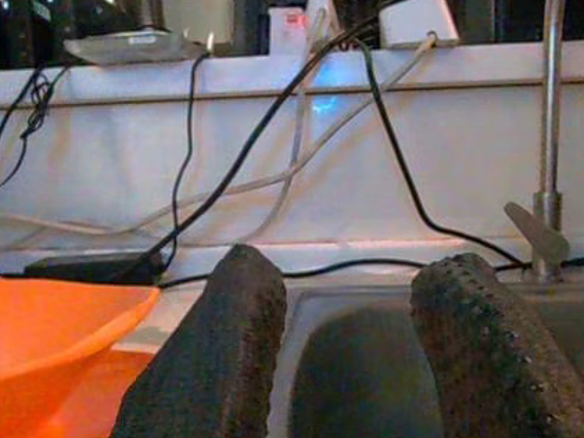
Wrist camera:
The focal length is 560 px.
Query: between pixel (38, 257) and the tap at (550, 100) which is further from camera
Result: pixel (38, 257)
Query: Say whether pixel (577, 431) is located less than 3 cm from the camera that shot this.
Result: no
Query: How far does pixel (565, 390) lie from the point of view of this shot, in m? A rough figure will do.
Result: about 0.06 m
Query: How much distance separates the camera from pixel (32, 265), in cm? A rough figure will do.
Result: about 58 cm
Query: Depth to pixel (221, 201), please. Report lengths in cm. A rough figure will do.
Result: about 60 cm
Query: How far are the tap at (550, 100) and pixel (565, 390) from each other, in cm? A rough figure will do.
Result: about 51 cm
